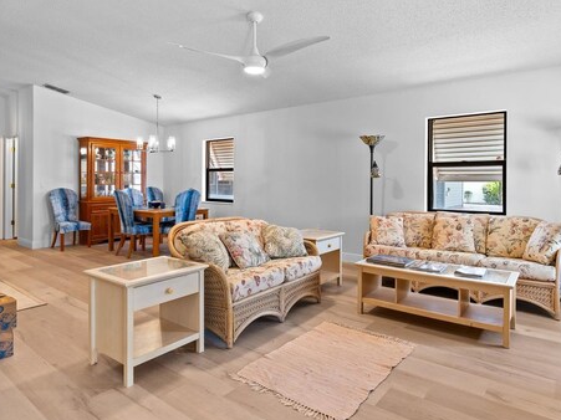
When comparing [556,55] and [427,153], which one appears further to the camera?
[427,153]

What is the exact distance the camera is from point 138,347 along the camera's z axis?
8.26 feet

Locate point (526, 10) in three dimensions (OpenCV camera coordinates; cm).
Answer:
(200, -162, 299)

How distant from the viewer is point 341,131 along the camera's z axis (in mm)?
5626

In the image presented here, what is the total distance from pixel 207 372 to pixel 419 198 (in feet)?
11.7

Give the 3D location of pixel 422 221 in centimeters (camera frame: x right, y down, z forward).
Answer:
(173, 14, 462)

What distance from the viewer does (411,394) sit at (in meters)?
2.25

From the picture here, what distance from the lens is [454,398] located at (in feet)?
7.25

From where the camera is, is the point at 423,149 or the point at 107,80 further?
the point at 107,80

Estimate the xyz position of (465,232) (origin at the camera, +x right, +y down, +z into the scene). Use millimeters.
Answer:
(2060, 251, 4216)

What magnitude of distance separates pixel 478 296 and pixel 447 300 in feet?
1.44

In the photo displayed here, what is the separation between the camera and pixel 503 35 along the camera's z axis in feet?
11.2

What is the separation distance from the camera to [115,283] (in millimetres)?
2345

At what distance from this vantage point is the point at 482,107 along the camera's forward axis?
4485mm

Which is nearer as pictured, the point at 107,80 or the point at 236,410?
the point at 236,410

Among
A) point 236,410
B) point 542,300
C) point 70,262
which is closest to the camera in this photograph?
point 236,410

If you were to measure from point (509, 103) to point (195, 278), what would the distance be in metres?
3.99

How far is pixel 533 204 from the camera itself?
4231 mm

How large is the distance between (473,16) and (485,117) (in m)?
1.72

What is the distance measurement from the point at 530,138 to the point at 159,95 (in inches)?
212

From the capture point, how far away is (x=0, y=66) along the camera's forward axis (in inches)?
221

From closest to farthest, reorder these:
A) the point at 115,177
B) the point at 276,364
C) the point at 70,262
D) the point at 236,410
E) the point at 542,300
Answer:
the point at 236,410, the point at 276,364, the point at 542,300, the point at 70,262, the point at 115,177

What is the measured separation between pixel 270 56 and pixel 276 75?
1934 millimetres
